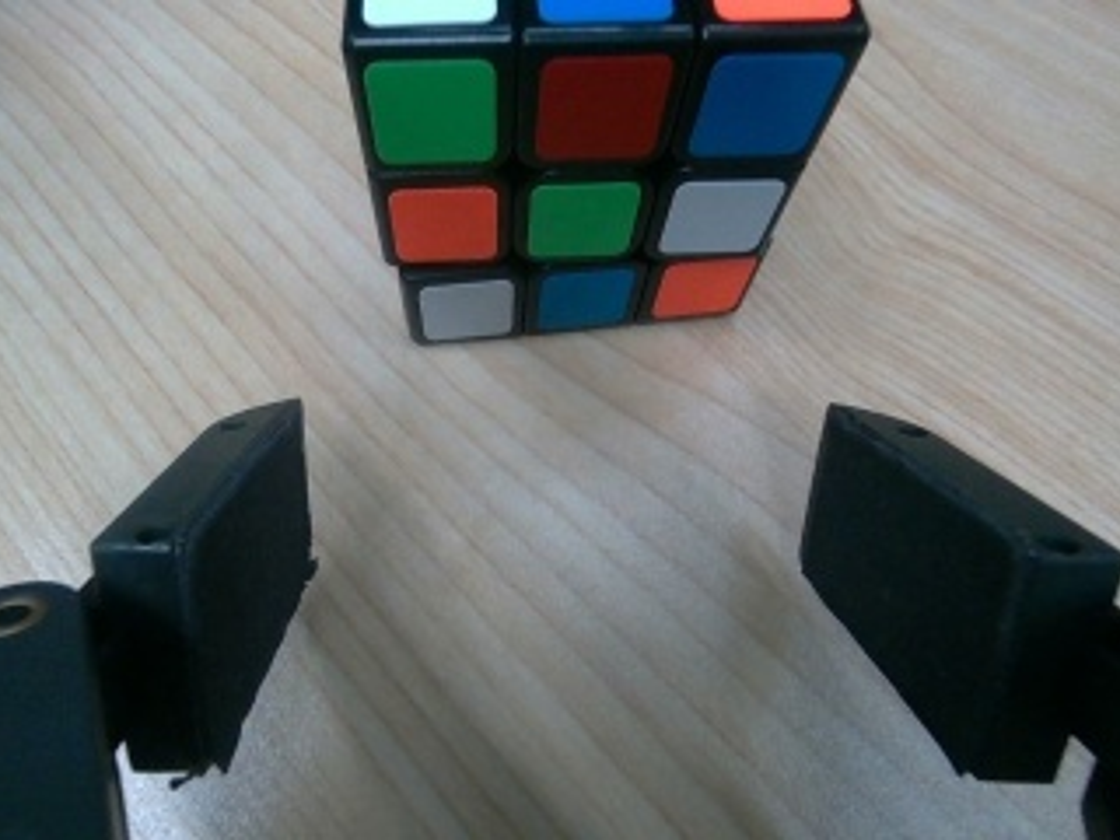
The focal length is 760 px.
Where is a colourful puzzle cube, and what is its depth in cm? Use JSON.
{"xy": [593, 131], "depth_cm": 9.0}
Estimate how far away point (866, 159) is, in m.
0.148
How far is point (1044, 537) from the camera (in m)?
0.062
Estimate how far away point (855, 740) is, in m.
0.101
